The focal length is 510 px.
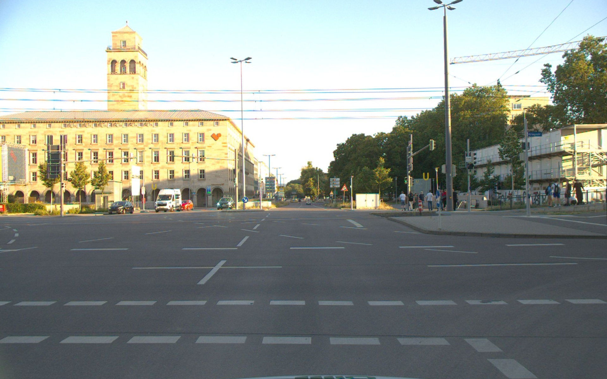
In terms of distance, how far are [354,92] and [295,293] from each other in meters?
20.8

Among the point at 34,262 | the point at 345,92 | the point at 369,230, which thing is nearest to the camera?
the point at 34,262

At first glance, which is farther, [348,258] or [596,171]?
[596,171]

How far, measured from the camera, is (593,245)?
42.4 feet

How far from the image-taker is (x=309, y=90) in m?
26.9

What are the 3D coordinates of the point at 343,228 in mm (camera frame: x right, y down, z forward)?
(1355, 1557, 19691)

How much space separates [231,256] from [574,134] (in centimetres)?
5759

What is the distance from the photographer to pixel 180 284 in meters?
8.48

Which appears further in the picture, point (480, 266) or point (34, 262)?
point (34, 262)

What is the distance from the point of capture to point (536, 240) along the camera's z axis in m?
14.3

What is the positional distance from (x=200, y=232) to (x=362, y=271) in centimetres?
1073

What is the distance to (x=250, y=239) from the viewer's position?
16351mm

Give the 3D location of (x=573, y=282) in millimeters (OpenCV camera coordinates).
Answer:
(4329, 1496, 8337)

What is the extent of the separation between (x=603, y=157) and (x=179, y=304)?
6333 centimetres

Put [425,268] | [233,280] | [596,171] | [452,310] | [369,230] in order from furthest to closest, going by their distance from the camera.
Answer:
1. [596,171]
2. [369,230]
3. [425,268]
4. [233,280]
5. [452,310]

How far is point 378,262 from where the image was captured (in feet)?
35.5

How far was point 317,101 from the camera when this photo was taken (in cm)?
2980

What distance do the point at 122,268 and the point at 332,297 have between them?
5.03 metres

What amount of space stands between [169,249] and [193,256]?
1829 mm

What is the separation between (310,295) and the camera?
7.62 metres

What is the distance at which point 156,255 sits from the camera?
12.5m

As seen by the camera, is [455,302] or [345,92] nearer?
[455,302]

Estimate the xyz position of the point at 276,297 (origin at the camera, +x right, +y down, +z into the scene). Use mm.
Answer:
(-463, 1529, 7389)
